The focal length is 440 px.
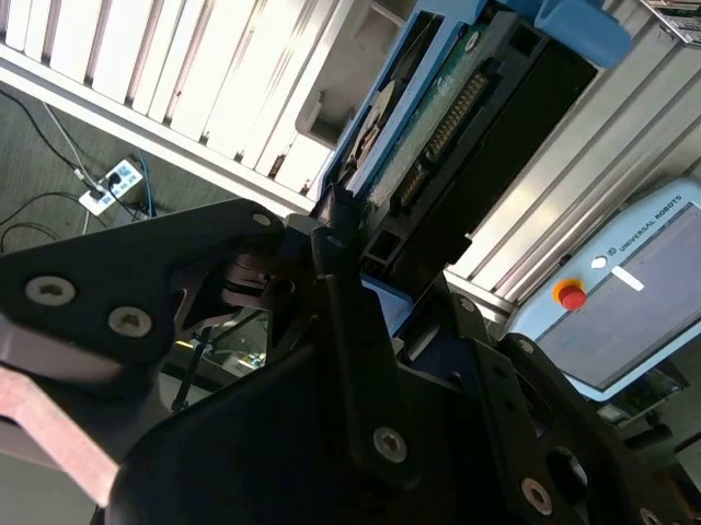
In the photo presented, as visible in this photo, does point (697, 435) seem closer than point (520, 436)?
No

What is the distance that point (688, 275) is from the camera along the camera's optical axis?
20.53 inches

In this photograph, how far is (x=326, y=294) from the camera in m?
0.092

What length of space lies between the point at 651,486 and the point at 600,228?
480 millimetres

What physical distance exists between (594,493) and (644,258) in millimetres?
513

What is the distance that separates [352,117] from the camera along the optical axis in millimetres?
435

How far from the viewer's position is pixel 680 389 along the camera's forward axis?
171.2 cm

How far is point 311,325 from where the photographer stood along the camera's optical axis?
0.093 meters

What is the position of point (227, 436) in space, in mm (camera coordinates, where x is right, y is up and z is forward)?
(-17, -25, 62)

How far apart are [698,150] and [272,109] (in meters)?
0.462

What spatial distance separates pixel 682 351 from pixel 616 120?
170.2 centimetres

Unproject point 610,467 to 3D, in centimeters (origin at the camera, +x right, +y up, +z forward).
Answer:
(5.4, -4.3, 8.8)

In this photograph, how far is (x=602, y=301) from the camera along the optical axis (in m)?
0.538

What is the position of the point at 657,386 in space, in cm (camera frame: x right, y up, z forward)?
(128.7, -52.6, 178.8)

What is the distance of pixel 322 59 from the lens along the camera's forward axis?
0.418 meters

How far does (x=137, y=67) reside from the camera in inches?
16.66

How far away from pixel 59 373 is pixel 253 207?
0.199 ft

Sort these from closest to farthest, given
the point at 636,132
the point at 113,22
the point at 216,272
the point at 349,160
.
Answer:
the point at 216,272 < the point at 349,160 < the point at 113,22 < the point at 636,132

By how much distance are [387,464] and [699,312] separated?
2.179 feet

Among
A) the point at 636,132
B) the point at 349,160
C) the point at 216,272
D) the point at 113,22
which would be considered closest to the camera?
the point at 216,272

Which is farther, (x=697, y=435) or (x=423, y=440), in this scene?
(x=697, y=435)

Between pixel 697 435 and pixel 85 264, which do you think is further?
pixel 697 435

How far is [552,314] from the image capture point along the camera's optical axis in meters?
0.547
